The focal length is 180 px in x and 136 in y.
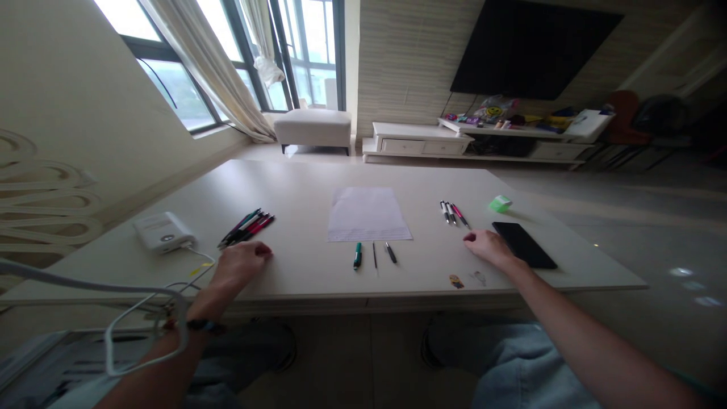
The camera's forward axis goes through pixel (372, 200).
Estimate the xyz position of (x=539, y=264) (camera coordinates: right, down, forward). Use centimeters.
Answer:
(38.2, 19.4, 41.2)

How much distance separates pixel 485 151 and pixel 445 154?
47.1cm

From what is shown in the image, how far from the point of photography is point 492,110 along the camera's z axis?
5.601ft

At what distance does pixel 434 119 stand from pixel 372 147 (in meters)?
0.872

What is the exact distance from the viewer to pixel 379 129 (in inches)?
64.93

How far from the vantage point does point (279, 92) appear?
2136 mm

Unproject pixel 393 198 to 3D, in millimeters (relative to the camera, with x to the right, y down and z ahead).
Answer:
(71, -12, 611)

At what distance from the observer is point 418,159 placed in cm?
191.3

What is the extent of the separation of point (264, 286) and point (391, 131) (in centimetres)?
171.5

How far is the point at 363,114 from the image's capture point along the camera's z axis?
6.024ft

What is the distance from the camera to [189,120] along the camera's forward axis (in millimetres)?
1332

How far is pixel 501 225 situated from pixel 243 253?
62.3 cm

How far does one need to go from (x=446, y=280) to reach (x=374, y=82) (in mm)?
2088

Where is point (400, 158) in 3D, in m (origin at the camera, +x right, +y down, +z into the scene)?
(0.277, -0.564, 1.804)

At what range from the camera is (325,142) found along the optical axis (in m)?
1.698

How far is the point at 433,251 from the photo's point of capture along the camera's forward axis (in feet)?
1.391

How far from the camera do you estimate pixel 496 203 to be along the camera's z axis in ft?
1.907

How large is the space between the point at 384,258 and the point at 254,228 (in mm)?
330
